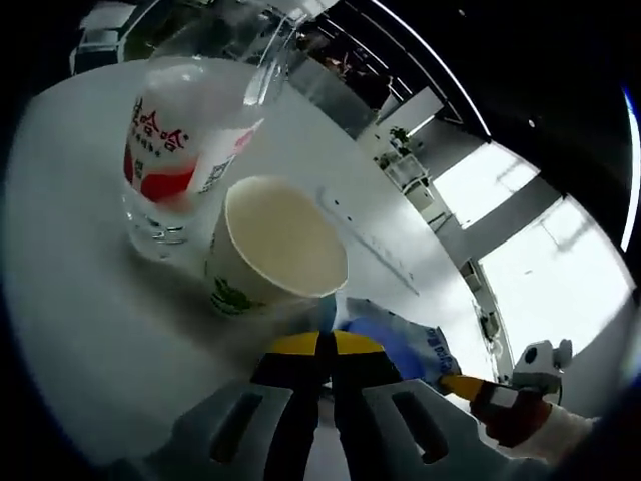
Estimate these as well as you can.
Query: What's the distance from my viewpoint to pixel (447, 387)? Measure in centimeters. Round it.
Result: Roughly 15 cm.
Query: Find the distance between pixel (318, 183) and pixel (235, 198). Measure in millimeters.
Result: My estimate is 265 mm.
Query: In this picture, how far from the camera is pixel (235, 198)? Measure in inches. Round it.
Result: 3 in, roughly.
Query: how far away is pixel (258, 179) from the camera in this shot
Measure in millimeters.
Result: Looks like 104 mm.
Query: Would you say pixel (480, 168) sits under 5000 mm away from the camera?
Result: yes
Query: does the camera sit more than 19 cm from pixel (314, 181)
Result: yes
